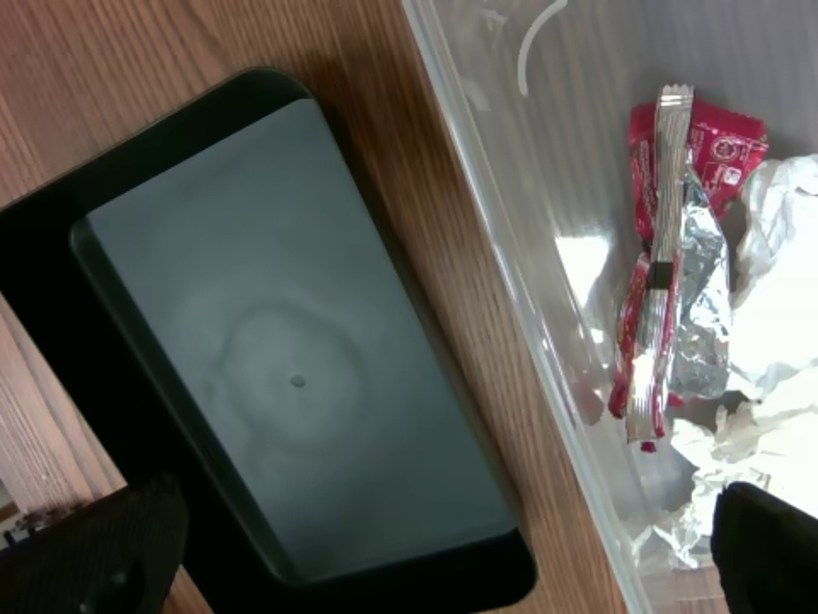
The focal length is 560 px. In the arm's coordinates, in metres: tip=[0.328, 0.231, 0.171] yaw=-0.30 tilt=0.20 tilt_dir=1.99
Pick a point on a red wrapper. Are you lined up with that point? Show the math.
Red wrapper: at (673, 256)
Where the gripper would land: (498, 267)
Offset right in the image ≈ 0.063 m
Offset up in the image ≈ 0.020 m
Image right, in the arm's axes = (cos(yaw), sin(yaw)) = (cos(-0.30), sin(-0.30)) = (0.955, -0.296)
Image up, in the arm's axes = (-sin(yaw), cos(yaw)) = (0.296, 0.955)
Move = offset right * image right + offset up * image up = 0.063 * (0.955, -0.296) + 0.020 * (0.296, 0.955) = (0.066, 0.000) m
Goal = tip + move = (0.328, 0.231) + (0.066, 0.000) = (0.394, 0.231) m
Distance to move = sqrt(0.066^2 + 0.000^2) = 0.066 m
Lined up (within 0.02 m)? 0.066 >= 0.02, so no
